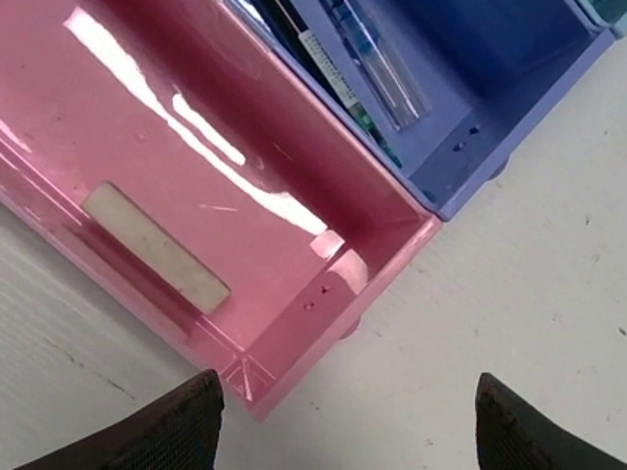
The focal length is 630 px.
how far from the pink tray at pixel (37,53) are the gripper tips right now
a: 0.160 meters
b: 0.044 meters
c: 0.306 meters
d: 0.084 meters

a

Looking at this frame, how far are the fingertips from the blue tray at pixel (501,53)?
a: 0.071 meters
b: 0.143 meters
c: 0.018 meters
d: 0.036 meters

b

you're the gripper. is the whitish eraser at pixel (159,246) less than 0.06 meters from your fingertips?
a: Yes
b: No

b

